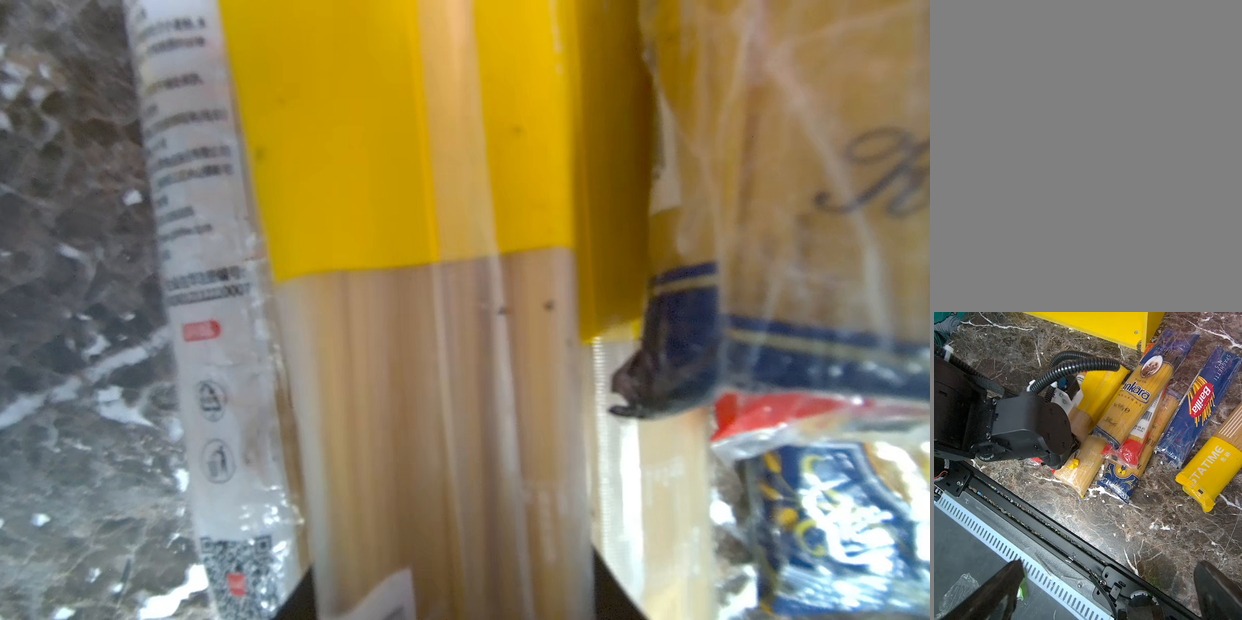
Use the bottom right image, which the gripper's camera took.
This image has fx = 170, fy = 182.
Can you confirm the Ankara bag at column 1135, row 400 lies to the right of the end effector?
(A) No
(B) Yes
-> B
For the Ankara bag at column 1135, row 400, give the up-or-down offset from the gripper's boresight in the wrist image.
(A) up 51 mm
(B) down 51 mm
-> A
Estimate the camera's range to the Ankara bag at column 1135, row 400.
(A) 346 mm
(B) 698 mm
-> A
